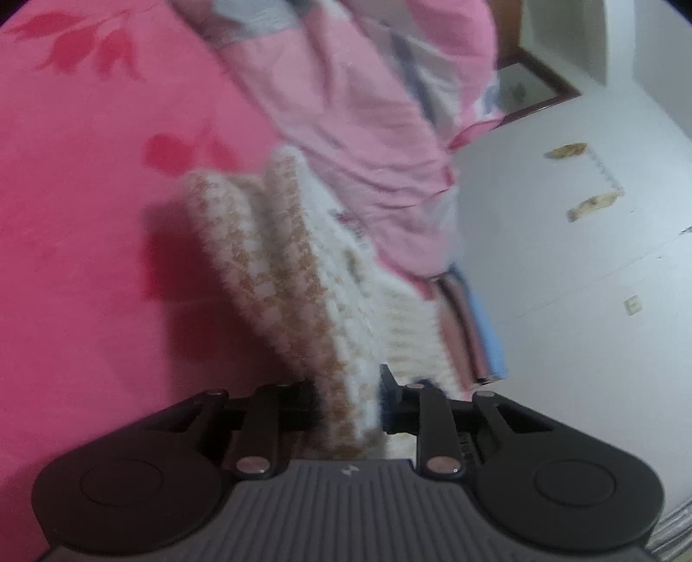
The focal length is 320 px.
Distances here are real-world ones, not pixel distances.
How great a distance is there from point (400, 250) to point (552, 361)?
4.115ft

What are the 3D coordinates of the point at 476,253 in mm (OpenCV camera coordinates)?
(713, -242, 1746)

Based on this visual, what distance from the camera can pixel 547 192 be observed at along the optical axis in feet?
5.19

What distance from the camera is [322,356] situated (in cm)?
10.5

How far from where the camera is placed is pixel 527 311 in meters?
1.51

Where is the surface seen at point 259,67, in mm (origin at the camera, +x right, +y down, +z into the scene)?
(-106, -266, 299)

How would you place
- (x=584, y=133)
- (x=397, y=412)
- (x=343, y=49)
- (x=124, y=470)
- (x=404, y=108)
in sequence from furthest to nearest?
(x=584, y=133)
(x=404, y=108)
(x=343, y=49)
(x=397, y=412)
(x=124, y=470)

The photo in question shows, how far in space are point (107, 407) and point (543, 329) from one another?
5.649 feet

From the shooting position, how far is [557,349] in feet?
4.49

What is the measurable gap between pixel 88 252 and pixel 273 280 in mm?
86

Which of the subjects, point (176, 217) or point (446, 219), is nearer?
point (176, 217)

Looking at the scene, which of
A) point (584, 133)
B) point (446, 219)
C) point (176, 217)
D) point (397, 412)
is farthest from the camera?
point (584, 133)

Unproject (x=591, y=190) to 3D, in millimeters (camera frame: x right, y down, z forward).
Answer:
(1387, -611, 1426)

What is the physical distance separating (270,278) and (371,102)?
46.2 centimetres

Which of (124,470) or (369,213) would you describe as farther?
(369,213)

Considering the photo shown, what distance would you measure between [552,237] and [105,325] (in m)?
1.89

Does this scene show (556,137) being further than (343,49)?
Yes

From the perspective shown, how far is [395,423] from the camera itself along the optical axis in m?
0.10

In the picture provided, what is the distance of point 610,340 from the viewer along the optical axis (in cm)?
121.2

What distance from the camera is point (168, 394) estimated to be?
118mm

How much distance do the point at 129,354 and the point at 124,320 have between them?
0.01m

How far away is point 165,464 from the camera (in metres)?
0.06

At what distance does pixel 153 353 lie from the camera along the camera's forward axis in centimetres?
11.9
